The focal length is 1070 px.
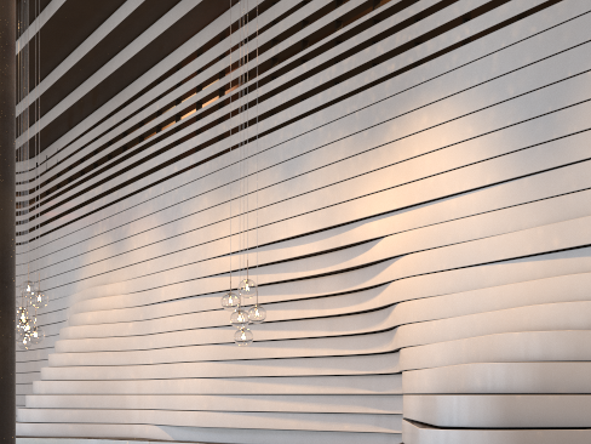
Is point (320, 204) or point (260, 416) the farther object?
point (260, 416)

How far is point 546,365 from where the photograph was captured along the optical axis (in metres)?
5.81

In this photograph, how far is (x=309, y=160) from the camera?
31.9 feet

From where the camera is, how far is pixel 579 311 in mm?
6192

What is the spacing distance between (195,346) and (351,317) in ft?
8.63

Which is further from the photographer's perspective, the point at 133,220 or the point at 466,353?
the point at 133,220

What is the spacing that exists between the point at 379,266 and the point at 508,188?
5.69 ft

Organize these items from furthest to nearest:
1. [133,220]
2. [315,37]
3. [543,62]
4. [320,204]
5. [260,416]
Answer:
[133,220], [260,416], [315,37], [320,204], [543,62]

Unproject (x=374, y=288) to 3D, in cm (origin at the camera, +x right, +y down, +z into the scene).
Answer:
(67, 56, 904)

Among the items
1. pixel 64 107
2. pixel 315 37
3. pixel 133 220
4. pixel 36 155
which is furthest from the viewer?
pixel 36 155

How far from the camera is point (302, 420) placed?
10.5m

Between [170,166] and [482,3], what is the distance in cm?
555

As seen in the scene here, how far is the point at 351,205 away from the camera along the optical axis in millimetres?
9042

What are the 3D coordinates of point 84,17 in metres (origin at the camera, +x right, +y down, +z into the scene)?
(-2.44, -2.31, 12.79)

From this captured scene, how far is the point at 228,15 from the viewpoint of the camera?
1147cm

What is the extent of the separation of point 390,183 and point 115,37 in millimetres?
5480

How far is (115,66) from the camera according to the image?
1349 centimetres

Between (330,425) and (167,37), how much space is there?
484cm

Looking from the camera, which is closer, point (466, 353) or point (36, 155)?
point (466, 353)

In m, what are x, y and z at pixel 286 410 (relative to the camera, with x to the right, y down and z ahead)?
(-0.09, 1.88, 10.58)

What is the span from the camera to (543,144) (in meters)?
7.09

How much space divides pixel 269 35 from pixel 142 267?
368 cm

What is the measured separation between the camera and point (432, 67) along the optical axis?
8228mm
